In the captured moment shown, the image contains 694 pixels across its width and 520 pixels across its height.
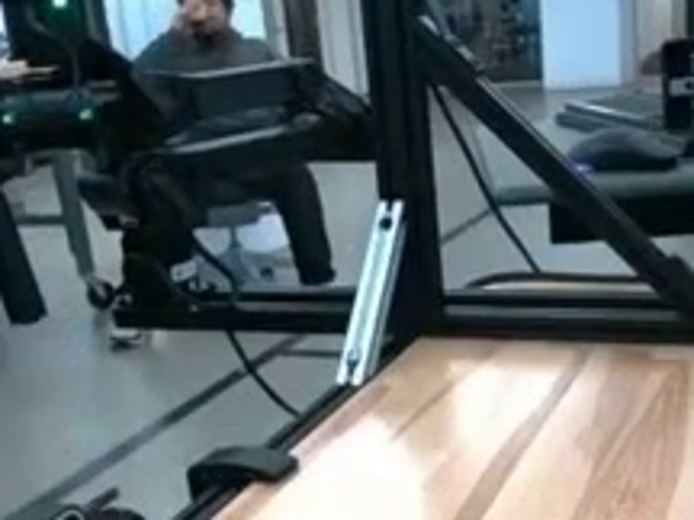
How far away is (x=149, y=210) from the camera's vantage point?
908mm

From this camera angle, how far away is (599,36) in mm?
4699

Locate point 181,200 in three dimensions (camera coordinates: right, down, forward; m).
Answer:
(-0.136, -0.047, 0.917)

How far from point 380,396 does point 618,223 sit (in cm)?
21.6

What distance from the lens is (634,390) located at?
65.8 centimetres

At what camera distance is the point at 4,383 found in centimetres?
366.5

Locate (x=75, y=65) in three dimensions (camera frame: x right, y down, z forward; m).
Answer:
(-0.205, -0.147, 0.864)

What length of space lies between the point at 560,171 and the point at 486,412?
205mm

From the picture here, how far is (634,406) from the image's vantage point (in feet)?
2.078

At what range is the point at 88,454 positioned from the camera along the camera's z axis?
2.976 meters

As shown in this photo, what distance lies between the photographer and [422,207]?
0.805 metres

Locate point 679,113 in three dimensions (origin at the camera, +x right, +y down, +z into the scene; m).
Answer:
(0.206, -0.090, 0.641)

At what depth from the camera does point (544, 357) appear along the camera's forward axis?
0.745m

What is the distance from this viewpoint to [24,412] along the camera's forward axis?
11.007 feet
